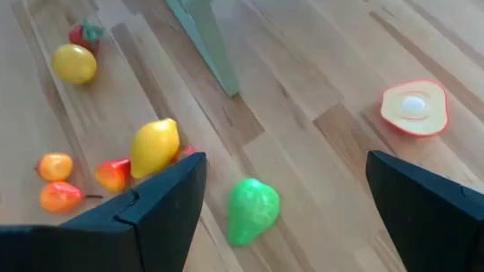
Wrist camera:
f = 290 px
The halved fruit at pixel (x=414, y=108) to the green fruit at pixel (x=252, y=210), how far?
A: 3.7 cm
B: 8.0 cm
C: 1.7 cm
D: 17.3 cm
Answer: D
Give me the width of the green fruit at pixel (x=252, y=210), please.
A: 1.4 cm
B: 2.5 cm
C: 8.9 cm
D: 4.8 cm
Answer: D
How far away from the viewer does the green fruit at pixel (x=252, y=210) sit?
A: 25.2 cm
B: 39.2 cm
Answer: A
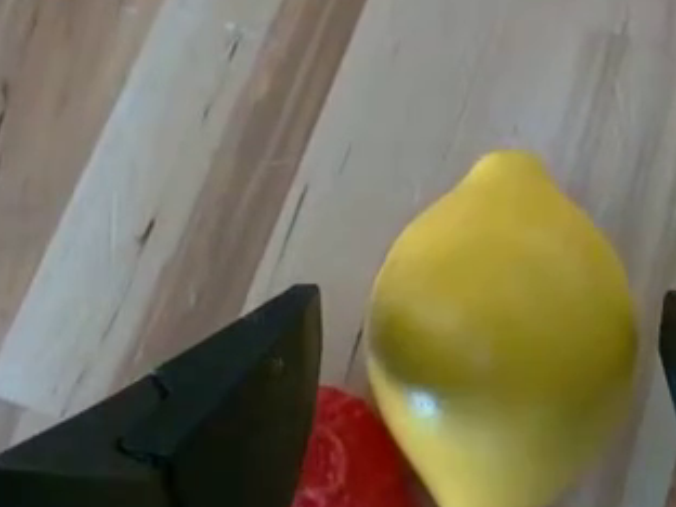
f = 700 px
The lemon at pixel (x=501, y=349) to the strawberry at pixel (x=349, y=484), how far?
A: 2.1 cm
B: 1.4 cm
C: 3.2 cm
D: 1.0 cm
Answer: C
Give me the width of the lemon, please.
A: 9.7 cm
B: 4.4 cm
C: 21.3 cm
D: 46.8 cm
Answer: B
How far away from the viewer does the lemon sit?
A: 2.2 cm
B: 4.6 cm
C: 1.0 cm
D: 9.6 cm
Answer: D
